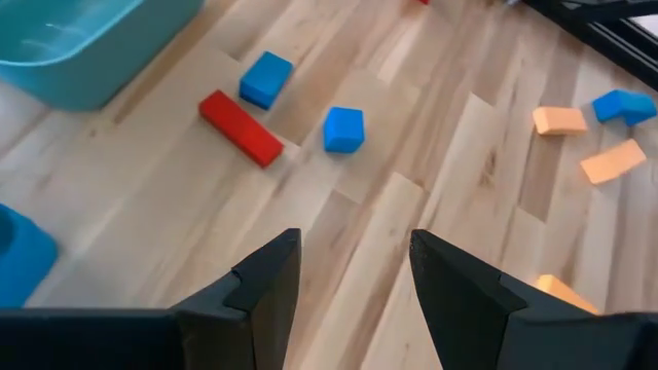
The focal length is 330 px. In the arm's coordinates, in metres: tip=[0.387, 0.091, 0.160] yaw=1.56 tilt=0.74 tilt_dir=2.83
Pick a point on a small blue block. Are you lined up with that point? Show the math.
Small blue block: at (263, 80)
Where the gripper would land if lowered vertically: (290, 284)
Offset right in the image ≈ -0.034 m
Offset up in the image ≈ 0.171 m
Image right, in the arm's axes = (cos(yaw), sin(yaw)) = (cos(1.56), sin(1.56)) = (0.011, 1.000)
Image up, in the arm's axes = (-sin(yaw), cos(yaw)) = (-1.000, 0.011)
Move = offset right · image right + offset up · image up = -0.034 · (0.011, 1.000) + 0.171 · (-1.000, 0.011) = (-0.171, -0.032) m
New position = tip + move = (0.387, 0.091) + (-0.171, -0.032) = (0.216, 0.059) m
Distance to move = √((-0.171)² + (-0.032)²) = 0.174 m
Lined up (within 0.02 m)? 0.174 ≥ 0.02, so no
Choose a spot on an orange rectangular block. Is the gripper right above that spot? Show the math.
Orange rectangular block: at (611, 163)
Where the gripper would land if lowered vertically: (290, 284)
Offset right in the image ≈ 0.354 m
Offset up in the image ≈ 0.133 m
Image right, in the arm's axes = (cos(yaw), sin(yaw)) = (cos(1.56), sin(1.56)) = (0.011, 1.000)
Image up, in the arm's axes = (-sin(yaw), cos(yaw)) = (-1.000, 0.011)
Move = offset right · image right + offset up · image up = 0.354 · (0.011, 1.000) + 0.133 · (-1.000, 0.011) = (-0.129, 0.355) m
New position = tip + move = (0.387, 0.091) + (-0.129, 0.355) = (0.258, 0.446) m
Distance to move = √((-0.129)² + 0.355²) = 0.378 m
Lined up (within 0.02 m)? 0.378 ≥ 0.02, so no
